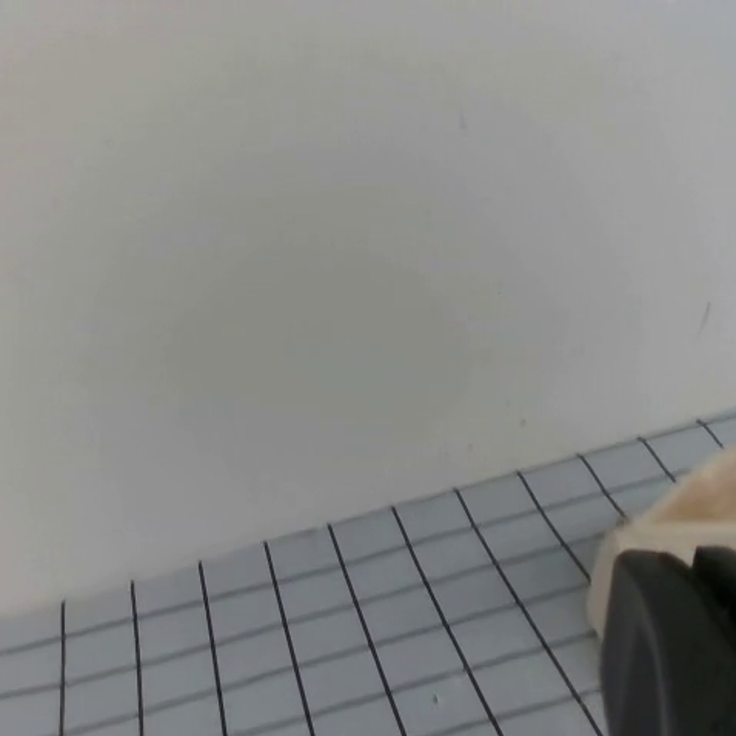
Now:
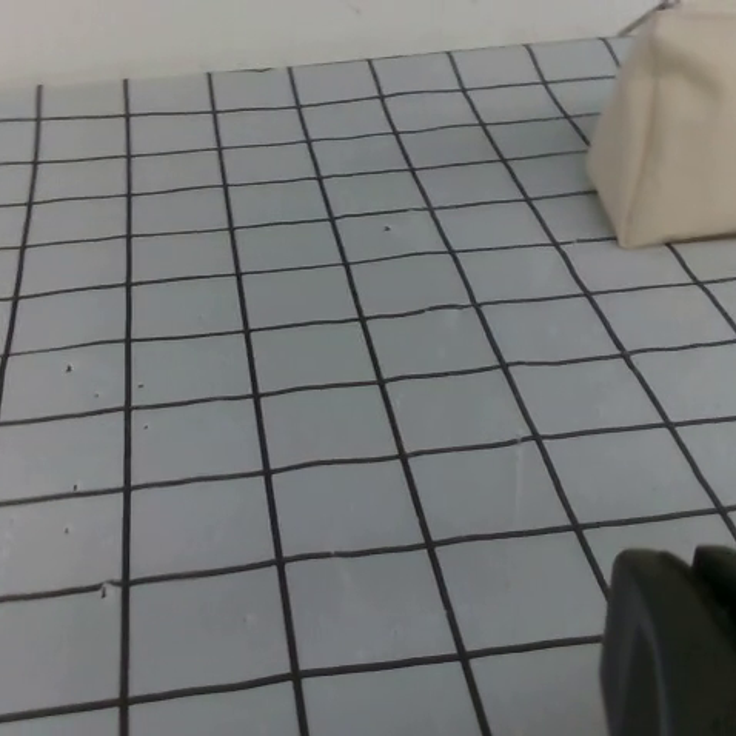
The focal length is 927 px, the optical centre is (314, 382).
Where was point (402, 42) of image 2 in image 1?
[417, 486]
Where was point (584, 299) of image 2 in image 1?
out of view
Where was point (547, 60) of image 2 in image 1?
[539, 487]
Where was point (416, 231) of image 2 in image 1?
[460, 698]
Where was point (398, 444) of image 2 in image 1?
out of view
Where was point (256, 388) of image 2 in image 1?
out of view
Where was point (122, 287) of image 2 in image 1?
out of view
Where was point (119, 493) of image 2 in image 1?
out of view
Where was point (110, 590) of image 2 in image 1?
out of view
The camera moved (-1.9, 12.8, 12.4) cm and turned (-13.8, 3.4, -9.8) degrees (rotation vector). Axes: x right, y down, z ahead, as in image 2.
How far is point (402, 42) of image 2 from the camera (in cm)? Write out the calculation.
Same point in image 1: (417, 486)
Lens distortion: small
Without the rotation = (417, 486) rotated by (13.8, -3.4, 9.8) degrees = (362, 274)
Parallax in y = 274 - 42 = 232 px
Pixels from centre = 274 - 382 = -108 px
Depth = (focal length * move down - pixels from centre * move ahead) / parallax = (927 * 12.8 - (-108) * 12.4) / 232 = (11865.6 - (-1339.2)) / 232 = 13204.8 / 232 = 56.9 cm
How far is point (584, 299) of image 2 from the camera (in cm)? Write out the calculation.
Same point in image 1: out of view, so can't triangulate
Depth by eye ~ 40.0 cm
